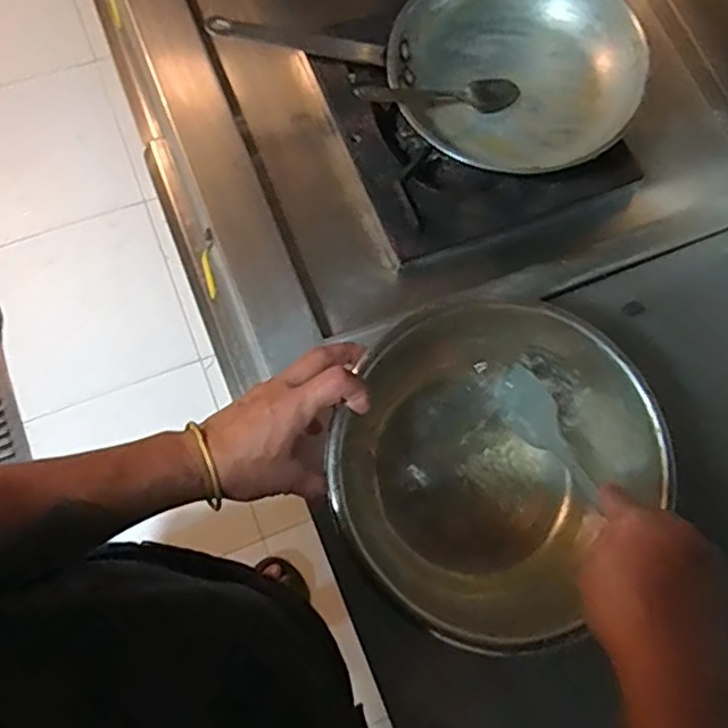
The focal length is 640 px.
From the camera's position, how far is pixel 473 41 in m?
0.71

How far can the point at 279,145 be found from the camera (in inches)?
29.18

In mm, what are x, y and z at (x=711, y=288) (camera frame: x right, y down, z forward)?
(471, -103, 862)

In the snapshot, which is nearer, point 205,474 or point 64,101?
point 205,474

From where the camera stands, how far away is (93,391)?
133.9 cm

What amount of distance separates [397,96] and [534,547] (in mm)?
462

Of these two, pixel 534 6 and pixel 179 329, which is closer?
pixel 534 6

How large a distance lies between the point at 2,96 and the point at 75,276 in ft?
1.62

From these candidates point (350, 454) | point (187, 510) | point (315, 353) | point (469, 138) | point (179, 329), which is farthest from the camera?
point (179, 329)

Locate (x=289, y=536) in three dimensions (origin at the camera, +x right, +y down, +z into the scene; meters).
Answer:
(-0.149, 0.343, 1.292)

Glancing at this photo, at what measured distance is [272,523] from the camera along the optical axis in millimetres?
1295

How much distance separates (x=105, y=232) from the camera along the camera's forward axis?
142.4 cm

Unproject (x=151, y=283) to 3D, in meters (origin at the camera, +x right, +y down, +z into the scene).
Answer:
(-0.459, -0.174, 1.391)

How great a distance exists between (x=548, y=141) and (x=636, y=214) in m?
0.14

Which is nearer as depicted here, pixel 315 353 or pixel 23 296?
pixel 315 353

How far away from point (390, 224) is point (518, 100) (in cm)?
20.4

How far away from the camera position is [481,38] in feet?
2.34

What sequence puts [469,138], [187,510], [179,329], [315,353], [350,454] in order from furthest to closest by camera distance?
[179,329], [187,510], [469,138], [350,454], [315,353]

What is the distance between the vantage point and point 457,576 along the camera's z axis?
57.9 cm

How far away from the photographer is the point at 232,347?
0.86 m

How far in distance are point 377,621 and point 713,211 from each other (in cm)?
56.9

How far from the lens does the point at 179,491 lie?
449 millimetres

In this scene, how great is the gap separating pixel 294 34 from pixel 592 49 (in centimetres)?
32.6
